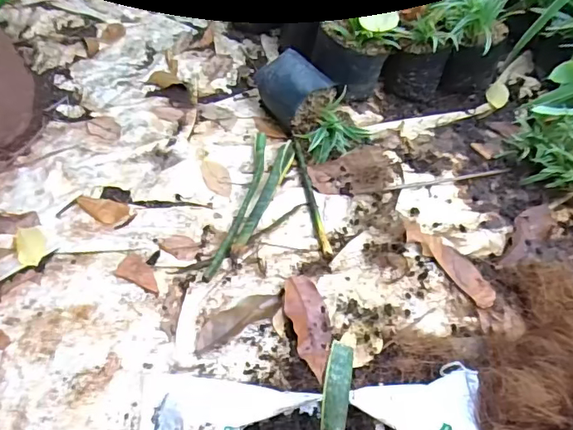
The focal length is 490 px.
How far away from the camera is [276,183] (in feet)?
2.80

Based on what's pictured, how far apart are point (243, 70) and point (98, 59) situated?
0.30 m

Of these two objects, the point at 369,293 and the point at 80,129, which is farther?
the point at 80,129

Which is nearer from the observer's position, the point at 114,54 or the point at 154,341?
the point at 154,341

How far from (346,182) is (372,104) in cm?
22.2

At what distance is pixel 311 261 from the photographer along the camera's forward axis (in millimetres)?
789

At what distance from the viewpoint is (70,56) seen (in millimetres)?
1023

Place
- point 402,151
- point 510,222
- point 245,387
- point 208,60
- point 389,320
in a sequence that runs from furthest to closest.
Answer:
point 208,60, point 402,151, point 510,222, point 389,320, point 245,387

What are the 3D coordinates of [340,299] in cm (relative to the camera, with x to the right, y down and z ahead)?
(8.2, 12.7, 74.1)

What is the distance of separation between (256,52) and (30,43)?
474 millimetres

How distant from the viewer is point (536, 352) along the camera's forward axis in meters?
0.66

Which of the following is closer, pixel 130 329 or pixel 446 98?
pixel 130 329

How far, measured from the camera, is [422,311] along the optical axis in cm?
73.4

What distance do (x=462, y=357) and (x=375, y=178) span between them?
0.33m

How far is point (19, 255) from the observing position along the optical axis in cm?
73.8

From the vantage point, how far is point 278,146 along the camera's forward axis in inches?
36.53

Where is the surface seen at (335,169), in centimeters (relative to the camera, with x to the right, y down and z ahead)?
(8.8, -8.2, 89.4)

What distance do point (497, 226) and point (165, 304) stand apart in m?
0.57

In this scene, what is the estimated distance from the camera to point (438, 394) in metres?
0.67

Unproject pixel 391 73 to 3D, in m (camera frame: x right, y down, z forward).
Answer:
(0.215, -0.290, 1.008)

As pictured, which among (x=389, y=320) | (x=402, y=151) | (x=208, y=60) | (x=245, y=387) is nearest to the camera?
(x=245, y=387)

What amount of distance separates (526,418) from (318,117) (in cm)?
58.2

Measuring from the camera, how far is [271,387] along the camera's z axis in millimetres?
674
